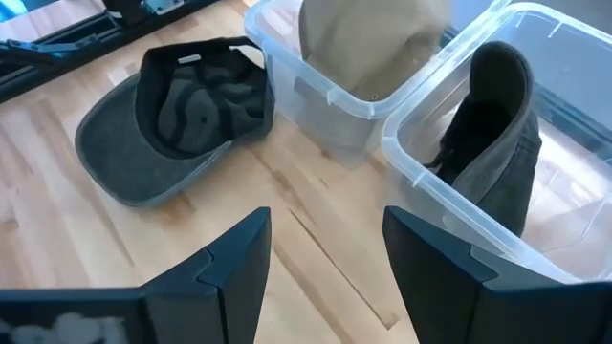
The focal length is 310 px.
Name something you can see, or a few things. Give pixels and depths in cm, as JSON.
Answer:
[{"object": "bins", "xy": [426, 96], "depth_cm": 26.9}]

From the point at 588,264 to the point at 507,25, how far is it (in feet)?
0.914

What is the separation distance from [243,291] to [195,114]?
1.171 ft

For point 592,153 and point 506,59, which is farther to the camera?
point 592,153

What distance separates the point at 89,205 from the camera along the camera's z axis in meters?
0.382

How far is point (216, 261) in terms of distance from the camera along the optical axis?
6.7 cm

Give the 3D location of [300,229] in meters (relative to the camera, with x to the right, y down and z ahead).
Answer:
(-0.004, 0.067, 0.367)

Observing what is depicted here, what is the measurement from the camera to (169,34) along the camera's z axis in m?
0.518

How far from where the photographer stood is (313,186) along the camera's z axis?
39.2cm

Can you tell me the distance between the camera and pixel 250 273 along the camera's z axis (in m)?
0.075

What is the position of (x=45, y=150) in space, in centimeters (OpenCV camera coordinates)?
(-35.1, -3.1, 41.9)

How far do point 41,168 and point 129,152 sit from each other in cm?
13.8

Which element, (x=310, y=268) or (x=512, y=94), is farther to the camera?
(x=310, y=268)

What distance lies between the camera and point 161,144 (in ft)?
1.240

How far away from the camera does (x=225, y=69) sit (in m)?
0.416

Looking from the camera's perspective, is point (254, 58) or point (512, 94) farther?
point (254, 58)

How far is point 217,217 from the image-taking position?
14.74 inches

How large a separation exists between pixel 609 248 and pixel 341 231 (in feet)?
0.996
